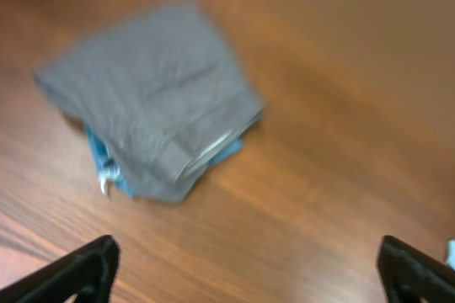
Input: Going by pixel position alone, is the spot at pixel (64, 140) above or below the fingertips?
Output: In the shot, the spot at pixel (64, 140) is above the fingertips.
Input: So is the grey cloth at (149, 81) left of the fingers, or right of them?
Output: Looks like left.
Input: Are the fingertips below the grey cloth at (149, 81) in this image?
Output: Yes.
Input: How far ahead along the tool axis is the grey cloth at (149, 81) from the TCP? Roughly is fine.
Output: 31 centimetres forward.
